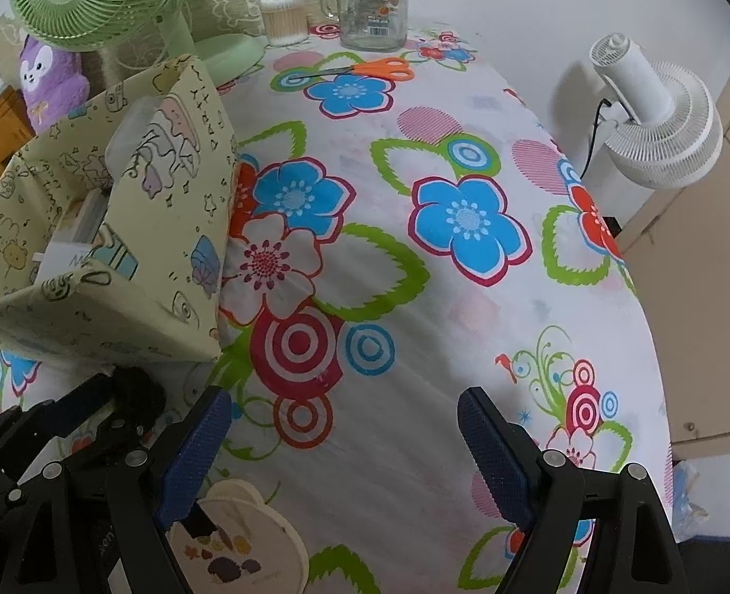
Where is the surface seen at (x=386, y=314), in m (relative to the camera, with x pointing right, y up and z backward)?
(0.011, -0.009, -0.171)

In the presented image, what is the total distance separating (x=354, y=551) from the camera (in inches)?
4.79

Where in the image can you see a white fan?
[658,117]

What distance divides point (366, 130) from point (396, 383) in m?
0.190

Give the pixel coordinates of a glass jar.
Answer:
[373,0]

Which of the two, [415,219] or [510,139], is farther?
[510,139]

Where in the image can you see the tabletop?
[426, 312]

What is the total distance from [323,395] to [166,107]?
15.7 centimetres

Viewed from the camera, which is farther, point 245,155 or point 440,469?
point 245,155

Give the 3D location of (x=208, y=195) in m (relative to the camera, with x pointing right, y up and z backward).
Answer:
(-0.083, 0.055, -0.153)

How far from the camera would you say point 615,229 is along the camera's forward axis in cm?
99.6

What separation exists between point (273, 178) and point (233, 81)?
0.191 meters

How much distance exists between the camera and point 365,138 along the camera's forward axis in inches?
8.96

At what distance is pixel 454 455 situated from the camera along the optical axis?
14.1 centimetres

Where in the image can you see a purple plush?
(51, 85)

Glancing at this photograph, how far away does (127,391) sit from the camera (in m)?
0.145

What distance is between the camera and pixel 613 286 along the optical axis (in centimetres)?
17.7

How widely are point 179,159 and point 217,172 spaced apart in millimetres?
44

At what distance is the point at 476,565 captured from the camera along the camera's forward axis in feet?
0.380

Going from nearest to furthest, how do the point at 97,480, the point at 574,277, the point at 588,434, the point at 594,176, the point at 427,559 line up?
the point at 97,480 → the point at 427,559 → the point at 588,434 → the point at 574,277 → the point at 594,176

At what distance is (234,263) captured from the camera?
185 millimetres
